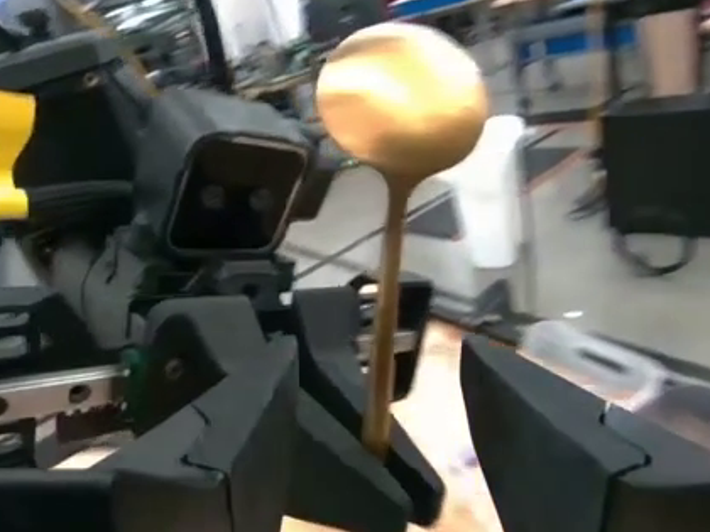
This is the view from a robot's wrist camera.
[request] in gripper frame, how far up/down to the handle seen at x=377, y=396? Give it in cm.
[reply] 2.1 centimetres down.
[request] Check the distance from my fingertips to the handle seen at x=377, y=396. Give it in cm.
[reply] 2.6 centimetres.
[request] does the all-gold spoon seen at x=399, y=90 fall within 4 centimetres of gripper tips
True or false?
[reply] False.
